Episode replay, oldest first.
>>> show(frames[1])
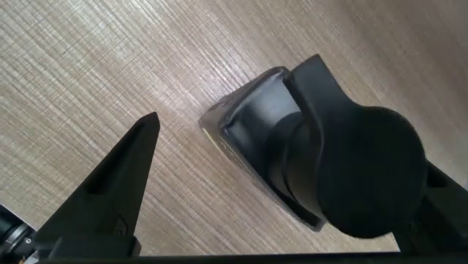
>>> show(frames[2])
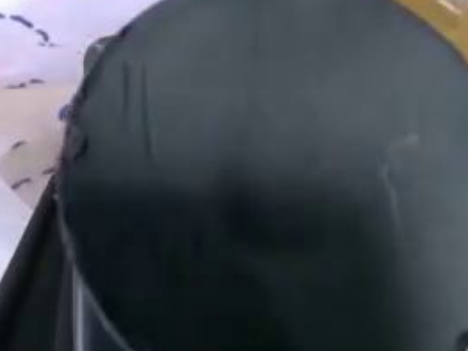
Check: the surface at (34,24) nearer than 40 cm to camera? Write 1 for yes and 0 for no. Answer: 1
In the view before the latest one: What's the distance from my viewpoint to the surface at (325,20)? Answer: Around 18.7 cm.
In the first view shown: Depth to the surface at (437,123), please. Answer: Around 21.3 cm.
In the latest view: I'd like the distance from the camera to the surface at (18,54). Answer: Around 17.3 cm.
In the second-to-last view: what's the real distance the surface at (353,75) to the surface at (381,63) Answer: Around 3.1 cm.
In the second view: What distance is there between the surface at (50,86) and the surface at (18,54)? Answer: Around 2.0 cm.
